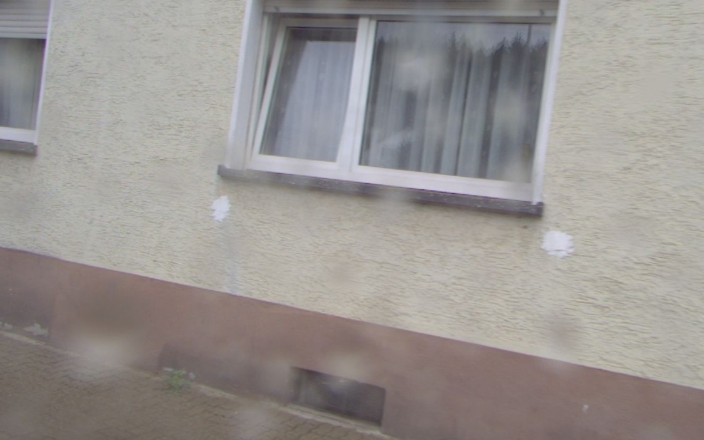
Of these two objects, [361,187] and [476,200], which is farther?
[361,187]

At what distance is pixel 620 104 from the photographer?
361 cm

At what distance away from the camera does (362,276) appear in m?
4.40

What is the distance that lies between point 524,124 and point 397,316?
163cm

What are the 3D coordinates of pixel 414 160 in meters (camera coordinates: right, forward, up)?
(0.49, 4.80, 0.45)

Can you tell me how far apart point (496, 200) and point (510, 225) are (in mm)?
293

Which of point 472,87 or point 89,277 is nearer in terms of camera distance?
point 472,87

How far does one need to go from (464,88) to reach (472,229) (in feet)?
3.91

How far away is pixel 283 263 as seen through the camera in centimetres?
470

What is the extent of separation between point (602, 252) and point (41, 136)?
4.90m

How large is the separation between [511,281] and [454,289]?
396 mm

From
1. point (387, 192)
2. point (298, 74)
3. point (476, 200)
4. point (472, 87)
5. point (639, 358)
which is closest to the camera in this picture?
point (639, 358)

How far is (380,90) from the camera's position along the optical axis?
498cm

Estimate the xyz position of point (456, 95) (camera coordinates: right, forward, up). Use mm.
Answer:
(800, 4692, 913)

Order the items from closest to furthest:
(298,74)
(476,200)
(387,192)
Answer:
(476,200)
(387,192)
(298,74)

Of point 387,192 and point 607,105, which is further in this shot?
point 387,192

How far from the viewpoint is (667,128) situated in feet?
11.5

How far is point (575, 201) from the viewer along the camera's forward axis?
3727 mm

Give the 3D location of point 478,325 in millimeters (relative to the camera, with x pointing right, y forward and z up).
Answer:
(826, 3943, -665)

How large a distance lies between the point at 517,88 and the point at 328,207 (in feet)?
5.36

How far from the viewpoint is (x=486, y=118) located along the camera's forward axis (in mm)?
4563

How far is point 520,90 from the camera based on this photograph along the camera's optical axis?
449cm

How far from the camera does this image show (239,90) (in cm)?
502
